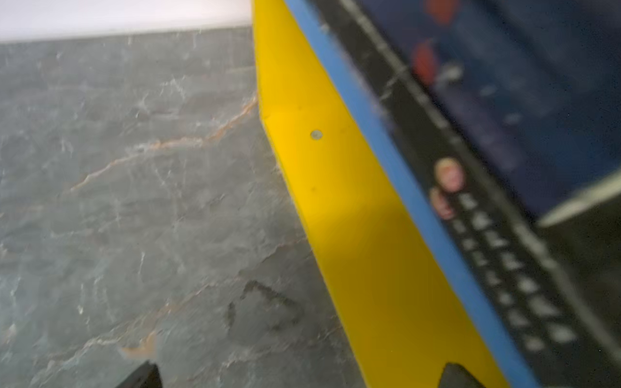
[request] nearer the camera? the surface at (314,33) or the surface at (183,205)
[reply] the surface at (314,33)
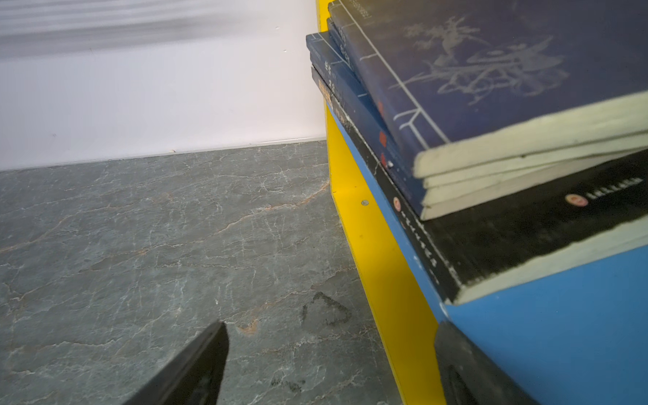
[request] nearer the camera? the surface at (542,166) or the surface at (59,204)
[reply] the surface at (542,166)
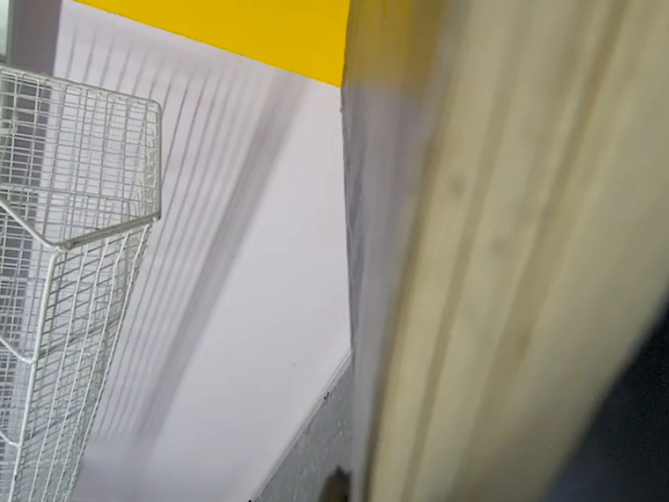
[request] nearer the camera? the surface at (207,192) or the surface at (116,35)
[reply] the surface at (116,35)
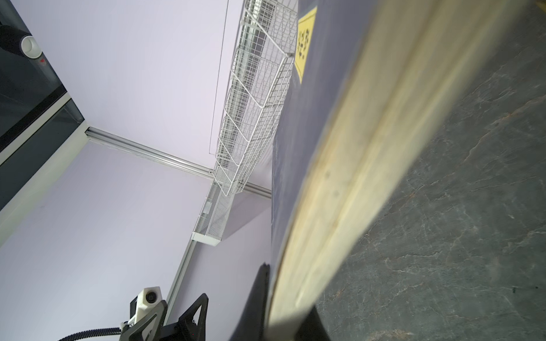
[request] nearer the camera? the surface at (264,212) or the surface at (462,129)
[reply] the surface at (462,129)
